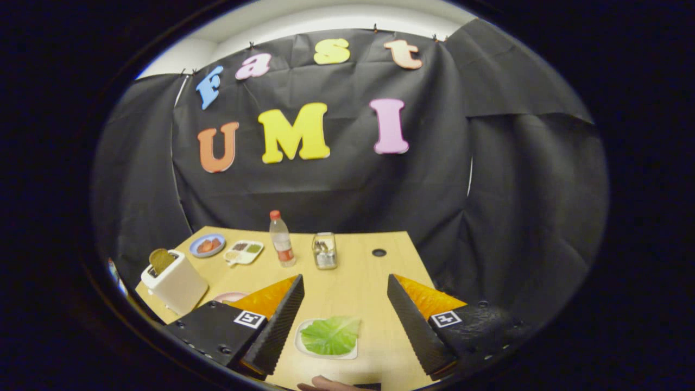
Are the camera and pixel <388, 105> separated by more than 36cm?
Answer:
yes
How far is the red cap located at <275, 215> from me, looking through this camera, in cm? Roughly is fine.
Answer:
48cm
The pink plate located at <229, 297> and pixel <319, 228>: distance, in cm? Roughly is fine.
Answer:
62cm
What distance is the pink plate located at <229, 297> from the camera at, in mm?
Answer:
322mm
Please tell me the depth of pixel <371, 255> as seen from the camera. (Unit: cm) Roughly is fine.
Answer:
61cm
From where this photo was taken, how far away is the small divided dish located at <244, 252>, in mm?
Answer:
575mm
